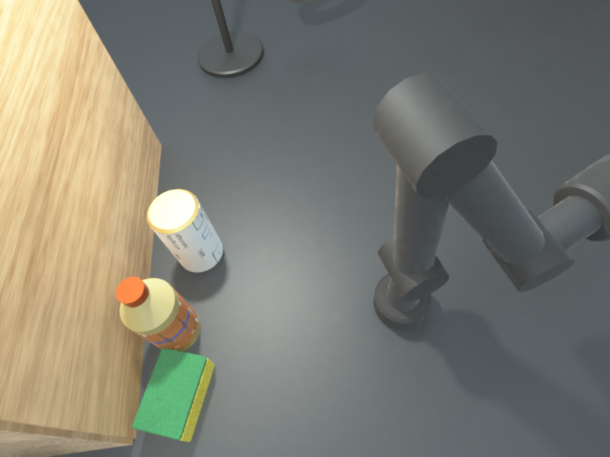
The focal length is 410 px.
Depth to the bottle seen at 158,313, please. (Unit: cm)

44.9 cm

So how far away from us is the surface at 232,60 in this picture? (Unit: cm)

81.2 cm

From the camera, how far is the sponge seen at 174,394? (Unit: cm)

47.0 cm

